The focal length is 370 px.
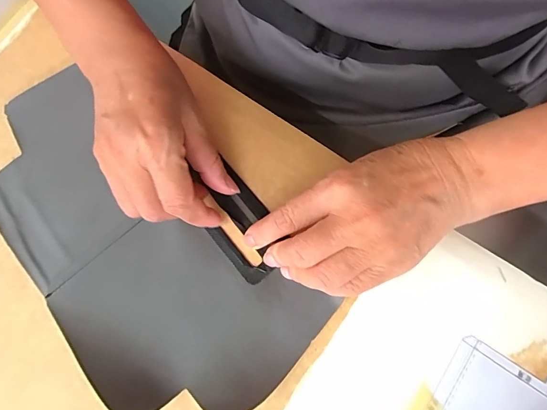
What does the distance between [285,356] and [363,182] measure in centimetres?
13.2

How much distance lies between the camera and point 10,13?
1.015ft

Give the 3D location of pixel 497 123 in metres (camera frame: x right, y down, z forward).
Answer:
(0.140, -0.052, 0.234)

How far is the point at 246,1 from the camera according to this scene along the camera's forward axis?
0.285m

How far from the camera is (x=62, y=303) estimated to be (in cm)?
27.6

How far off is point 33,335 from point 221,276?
14.1 cm

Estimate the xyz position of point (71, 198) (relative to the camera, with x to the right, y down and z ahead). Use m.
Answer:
(-0.159, -0.006, 0.291)

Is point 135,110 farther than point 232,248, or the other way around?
point 232,248

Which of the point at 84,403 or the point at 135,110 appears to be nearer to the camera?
the point at 135,110

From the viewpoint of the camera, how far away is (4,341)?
0.275 metres

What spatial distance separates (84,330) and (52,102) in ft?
0.593

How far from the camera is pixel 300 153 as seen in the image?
0.957ft

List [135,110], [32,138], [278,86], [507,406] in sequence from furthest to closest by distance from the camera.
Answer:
[278,86], [32,138], [507,406], [135,110]

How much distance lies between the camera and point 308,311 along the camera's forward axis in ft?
0.902

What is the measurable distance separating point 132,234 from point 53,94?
13.7 cm

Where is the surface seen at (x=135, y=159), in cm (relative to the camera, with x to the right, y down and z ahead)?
(-8.4, -2.8, 22.2)

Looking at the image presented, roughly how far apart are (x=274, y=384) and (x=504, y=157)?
204 millimetres

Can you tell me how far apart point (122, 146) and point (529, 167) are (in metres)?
0.239

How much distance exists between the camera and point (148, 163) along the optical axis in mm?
222

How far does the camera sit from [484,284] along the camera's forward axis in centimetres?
27.8

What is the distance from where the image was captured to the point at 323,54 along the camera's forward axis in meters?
0.286

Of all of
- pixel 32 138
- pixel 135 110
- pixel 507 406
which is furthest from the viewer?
pixel 32 138

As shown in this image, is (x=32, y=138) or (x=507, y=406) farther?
(x=32, y=138)
